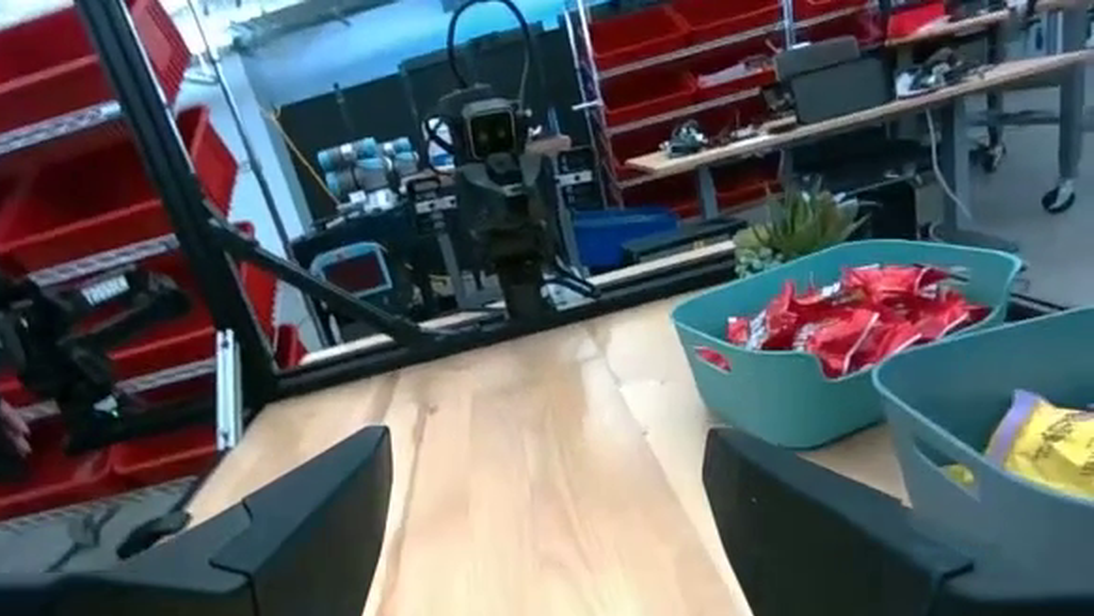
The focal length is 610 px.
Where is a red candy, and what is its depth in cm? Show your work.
Position in the image: (891, 308)
Opposite edges: (847, 269), (866, 365)
Apparent span = √((866 − 847)² + (365 − 269)²) = 98 px
Real span ≈ 6.6 cm
Depth = focal length × real span / apparent span = 610 × 6.6 / 98 = 41.1 cm
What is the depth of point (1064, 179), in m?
3.190
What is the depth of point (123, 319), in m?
0.848
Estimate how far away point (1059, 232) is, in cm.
278.9
